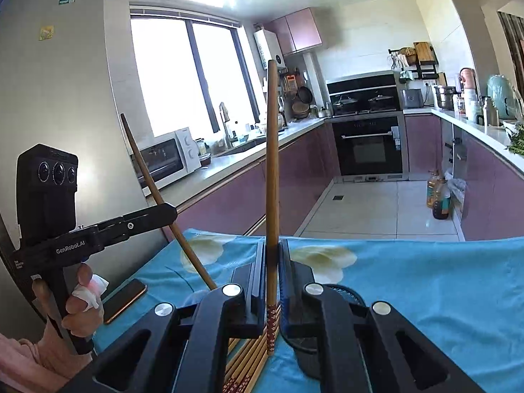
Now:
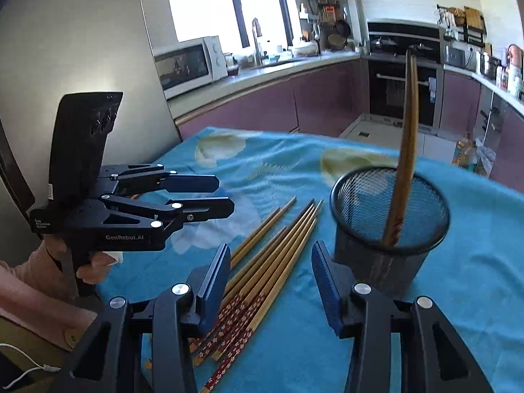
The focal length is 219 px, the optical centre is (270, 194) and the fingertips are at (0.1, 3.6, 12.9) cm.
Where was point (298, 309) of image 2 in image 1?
[276, 385]
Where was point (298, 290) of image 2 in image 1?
[274, 370]
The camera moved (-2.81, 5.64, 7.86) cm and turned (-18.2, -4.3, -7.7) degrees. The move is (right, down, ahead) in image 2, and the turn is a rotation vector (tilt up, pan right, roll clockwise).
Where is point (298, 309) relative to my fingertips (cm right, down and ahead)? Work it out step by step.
In image 1: (276, 385)
Lens distortion: too large to triangulate
Depth ≈ 17.4 cm
Right of the camera ≈ 2.5 cm
Down from the camera ≈ 10.2 cm
From the fingertips = (right, down, depth) - fingertips = (2.5, 10.2, 17.4) - (0.1, 3.6, 12.9) = (2.4, 6.6, 4.5) cm
Between the fingers? no
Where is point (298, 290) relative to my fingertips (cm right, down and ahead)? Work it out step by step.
In image 1: (274, 370)
Lens distortion: too large to triangulate
Depth ≈ 19.0 cm
Right of the camera ≈ 2.6 cm
Down from the camera ≈ 8.9 cm
From the fingertips = (right, down, depth) - fingertips = (2.6, 8.9, 19.0) - (0.1, 3.6, 12.9) = (2.5, 5.3, 6.1) cm
Between the fingers? no
